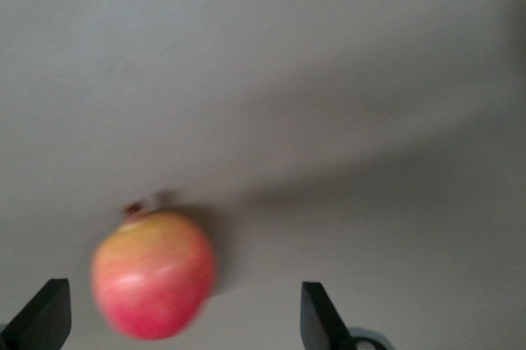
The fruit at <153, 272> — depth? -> Around 22.0 centimeters.
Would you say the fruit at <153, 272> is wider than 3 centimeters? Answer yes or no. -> Yes.
